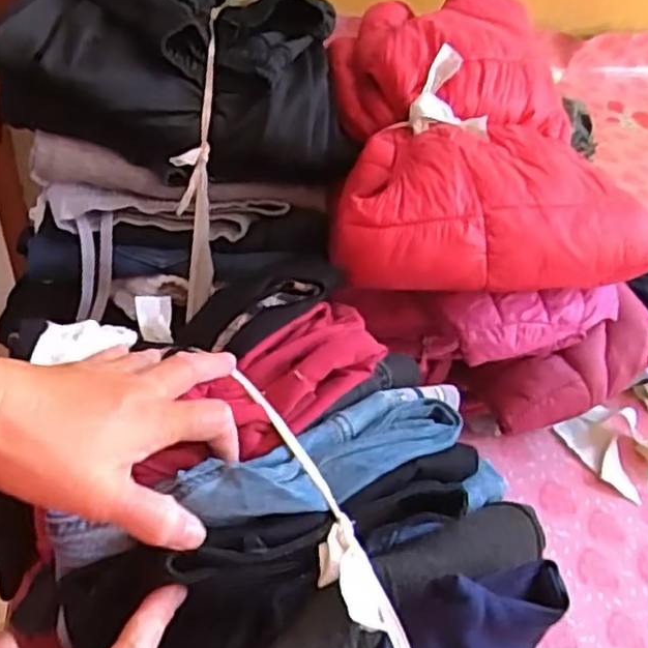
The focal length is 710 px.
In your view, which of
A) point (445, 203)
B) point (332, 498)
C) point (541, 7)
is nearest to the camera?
point (332, 498)

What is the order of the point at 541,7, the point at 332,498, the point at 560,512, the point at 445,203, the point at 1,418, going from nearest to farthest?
the point at 1,418 < the point at 332,498 < the point at 445,203 < the point at 560,512 < the point at 541,7

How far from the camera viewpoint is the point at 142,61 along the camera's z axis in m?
0.534

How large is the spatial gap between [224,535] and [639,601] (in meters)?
0.439

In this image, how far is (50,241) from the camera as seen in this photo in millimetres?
602

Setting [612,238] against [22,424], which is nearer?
[22,424]

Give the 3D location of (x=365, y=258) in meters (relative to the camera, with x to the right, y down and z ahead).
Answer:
(0.032, -0.050, 0.536)

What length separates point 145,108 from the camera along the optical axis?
0.543 metres

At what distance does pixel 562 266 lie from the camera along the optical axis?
21.83 inches

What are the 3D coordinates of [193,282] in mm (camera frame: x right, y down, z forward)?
(-117, -37, 629)

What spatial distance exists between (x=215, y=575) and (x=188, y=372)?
4.20 inches

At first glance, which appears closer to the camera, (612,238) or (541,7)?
(612,238)

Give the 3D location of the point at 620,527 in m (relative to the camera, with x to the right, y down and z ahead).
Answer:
(0.282, 0.193, 0.676)

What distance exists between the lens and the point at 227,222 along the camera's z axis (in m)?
0.624

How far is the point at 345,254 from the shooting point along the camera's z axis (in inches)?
21.15

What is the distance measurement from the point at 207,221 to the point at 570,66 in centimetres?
119.5

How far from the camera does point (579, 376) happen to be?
0.635 m

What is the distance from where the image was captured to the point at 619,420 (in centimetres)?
76.3

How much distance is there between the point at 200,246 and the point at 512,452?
378 mm

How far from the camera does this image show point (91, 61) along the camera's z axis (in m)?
0.517

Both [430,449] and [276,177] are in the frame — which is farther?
[276,177]

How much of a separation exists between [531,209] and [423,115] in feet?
0.456

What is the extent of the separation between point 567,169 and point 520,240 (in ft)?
0.313
